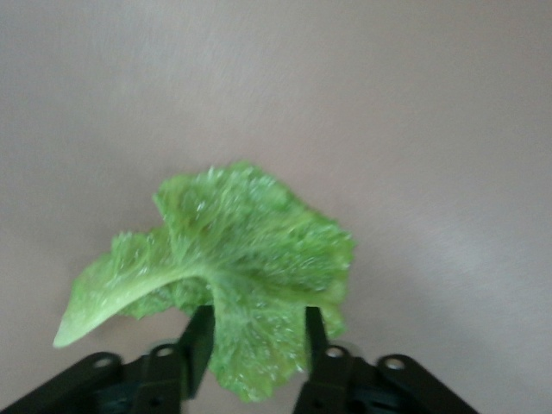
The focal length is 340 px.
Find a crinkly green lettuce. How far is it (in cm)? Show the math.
Pixel: (240, 247)
Edge pixels: (112, 243), (338, 307)
Apparent size = sqrt((338 - 112)^2 + (307 - 243)^2) = 235 px
Real size: about 13.9 cm
Distance from the camera = focal length * real size / apparent size = 340 * 13.9 / 235 = 20.1 cm
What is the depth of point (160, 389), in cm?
9.0
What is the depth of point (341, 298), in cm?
19.5
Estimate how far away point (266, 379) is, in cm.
18.8
